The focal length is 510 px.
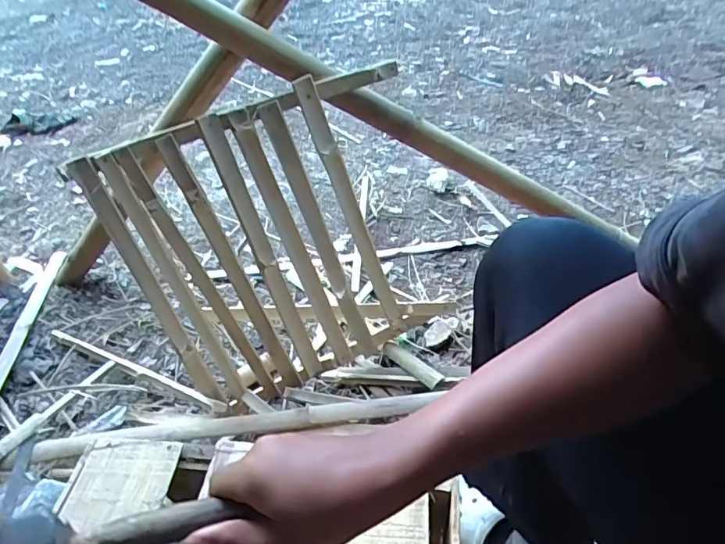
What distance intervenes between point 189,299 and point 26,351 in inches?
19.65

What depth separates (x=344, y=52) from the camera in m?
2.381

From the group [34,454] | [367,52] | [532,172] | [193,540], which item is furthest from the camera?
[367,52]

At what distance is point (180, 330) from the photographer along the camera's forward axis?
0.839 m

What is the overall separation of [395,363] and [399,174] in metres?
0.708

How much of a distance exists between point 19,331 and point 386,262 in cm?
80.6

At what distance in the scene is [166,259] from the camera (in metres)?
0.787

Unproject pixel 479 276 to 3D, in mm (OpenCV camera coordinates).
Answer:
(118, 4, 517)

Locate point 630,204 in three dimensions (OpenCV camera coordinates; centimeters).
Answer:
(68.6, -17.3, 131.0)

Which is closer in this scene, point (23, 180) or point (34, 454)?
point (34, 454)

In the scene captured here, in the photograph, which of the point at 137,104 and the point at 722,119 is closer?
the point at 722,119

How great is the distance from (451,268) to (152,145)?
73.1 centimetres

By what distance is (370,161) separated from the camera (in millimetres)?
1601

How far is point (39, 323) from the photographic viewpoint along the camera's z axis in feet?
3.653

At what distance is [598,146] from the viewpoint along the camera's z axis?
153.5 centimetres

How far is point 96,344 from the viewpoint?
1069mm

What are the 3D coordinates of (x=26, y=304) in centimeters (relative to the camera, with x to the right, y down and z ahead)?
(-76.1, 7.4, 116.1)

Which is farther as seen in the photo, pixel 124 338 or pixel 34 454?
pixel 124 338

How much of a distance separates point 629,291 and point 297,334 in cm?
64.3

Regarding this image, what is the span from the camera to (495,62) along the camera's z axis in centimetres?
212.6

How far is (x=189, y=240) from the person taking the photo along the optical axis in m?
0.785

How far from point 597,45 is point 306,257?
183.7cm

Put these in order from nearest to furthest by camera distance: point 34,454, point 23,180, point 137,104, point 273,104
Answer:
point 273,104
point 34,454
point 23,180
point 137,104
